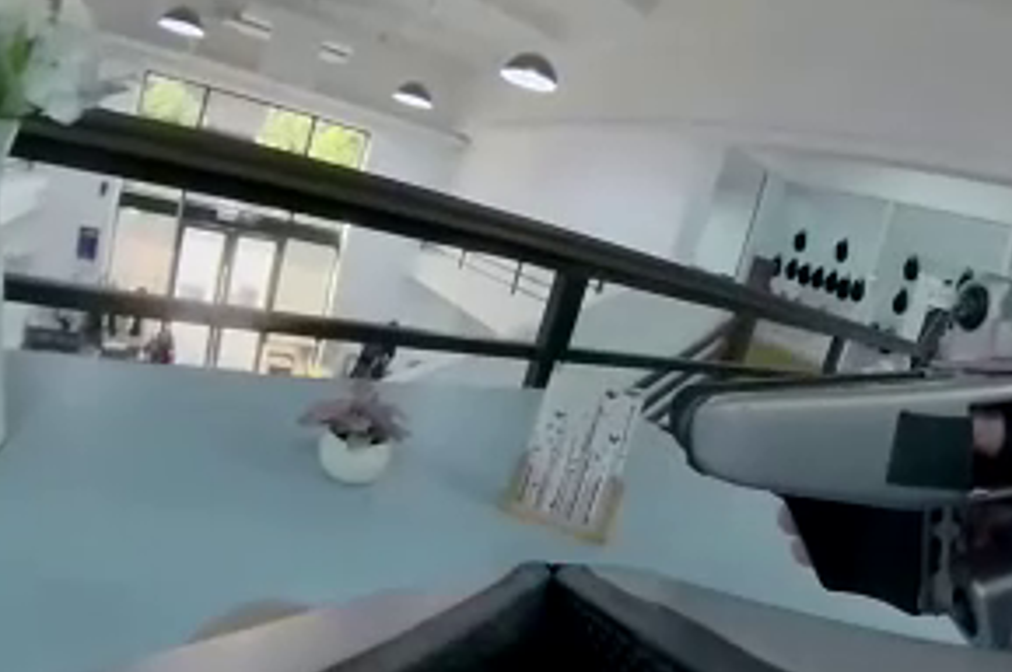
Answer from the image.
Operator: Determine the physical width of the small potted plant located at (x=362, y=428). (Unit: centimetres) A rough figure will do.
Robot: about 7 centimetres
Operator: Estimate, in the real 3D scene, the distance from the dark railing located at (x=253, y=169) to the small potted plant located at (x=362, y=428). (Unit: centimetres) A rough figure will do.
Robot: about 40 centimetres
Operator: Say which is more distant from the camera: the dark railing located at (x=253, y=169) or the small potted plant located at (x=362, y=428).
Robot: the dark railing
